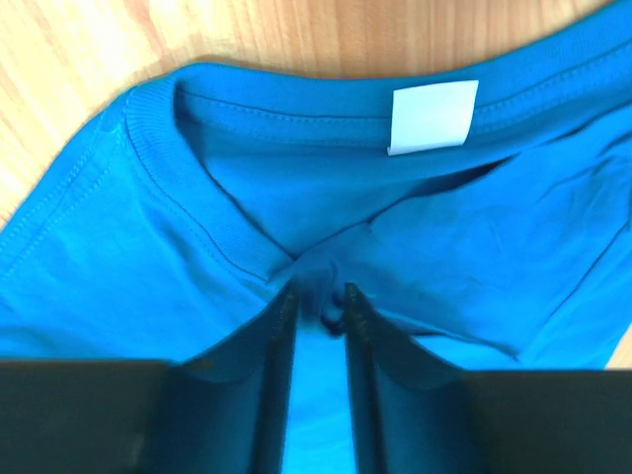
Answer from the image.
From this photo, how wide is the white label, in inches? Answer in a sentence.
It measures about 1.0 in.
Please tell me the depth of the white label as seen from the camera. Use inches. Tell me briefly.
Close to 4.7 in.
In this picture, how far from the camera is the blue shirt, in inches? Tell me briefly.
Roughly 5.0 in.
